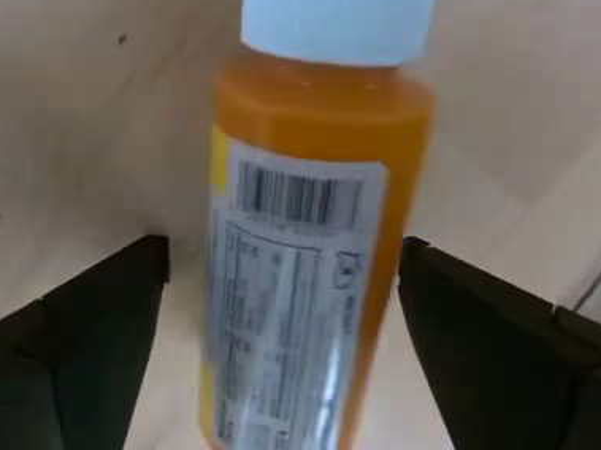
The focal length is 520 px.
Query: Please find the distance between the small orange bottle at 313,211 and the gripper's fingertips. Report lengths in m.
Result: 0.034 m.
